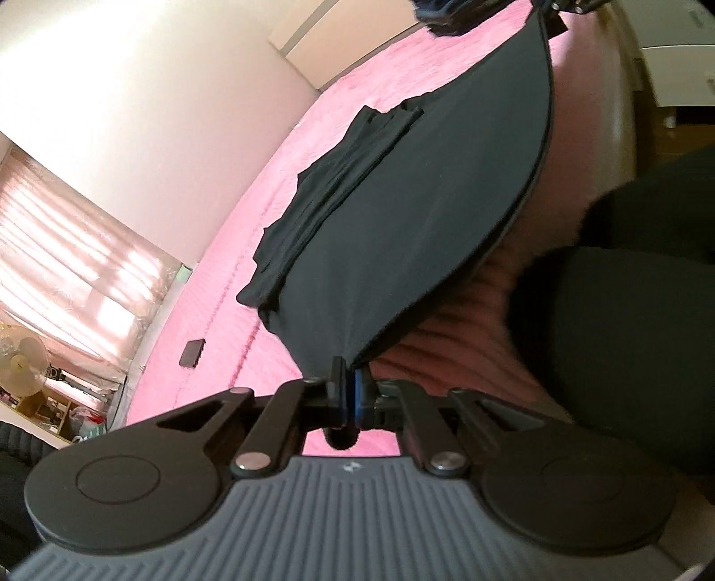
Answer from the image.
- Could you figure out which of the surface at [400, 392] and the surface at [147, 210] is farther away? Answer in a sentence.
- Ranking the surface at [400, 392] and the surface at [147, 210] by depth, the farther comes out as the surface at [147, 210].
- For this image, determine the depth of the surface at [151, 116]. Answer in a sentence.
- The camera is separated from the surface at [151, 116] by 120.0 cm.
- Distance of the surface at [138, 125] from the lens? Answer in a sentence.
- The estimated depth of the surface at [138, 125] from the camera is 117.6 cm.
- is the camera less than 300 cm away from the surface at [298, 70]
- yes
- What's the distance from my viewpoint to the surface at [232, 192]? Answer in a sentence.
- From the lens, the surface at [232, 192] is about 149.6 cm away.
